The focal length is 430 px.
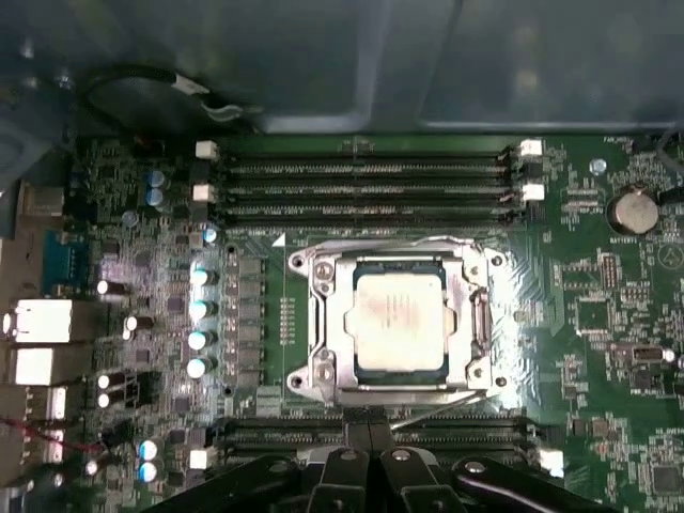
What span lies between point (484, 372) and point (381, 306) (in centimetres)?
5.5

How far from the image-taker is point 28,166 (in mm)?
157

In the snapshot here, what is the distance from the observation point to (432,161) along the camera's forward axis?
0.204 meters

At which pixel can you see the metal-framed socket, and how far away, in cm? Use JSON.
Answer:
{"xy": [322, 322], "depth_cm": 19.3}

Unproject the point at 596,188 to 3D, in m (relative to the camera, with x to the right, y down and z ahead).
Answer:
(0.125, -0.035, 0.205)

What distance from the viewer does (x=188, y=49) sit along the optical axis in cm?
14.6

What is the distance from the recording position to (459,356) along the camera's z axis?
0.190 metres

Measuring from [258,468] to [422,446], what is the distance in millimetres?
107

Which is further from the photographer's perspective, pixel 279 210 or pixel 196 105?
pixel 279 210

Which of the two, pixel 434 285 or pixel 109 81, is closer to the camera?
pixel 109 81

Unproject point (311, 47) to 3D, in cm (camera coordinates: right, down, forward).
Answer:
(-1.0, -7.3, 14.5)

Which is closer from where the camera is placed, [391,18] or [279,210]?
[391,18]

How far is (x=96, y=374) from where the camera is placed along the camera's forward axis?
7.71 inches

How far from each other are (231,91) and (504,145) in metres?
0.130

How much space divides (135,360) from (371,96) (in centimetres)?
16.0

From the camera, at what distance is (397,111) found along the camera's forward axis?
0.189 metres

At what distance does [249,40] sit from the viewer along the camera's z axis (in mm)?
141

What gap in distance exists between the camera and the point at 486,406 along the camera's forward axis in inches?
7.61
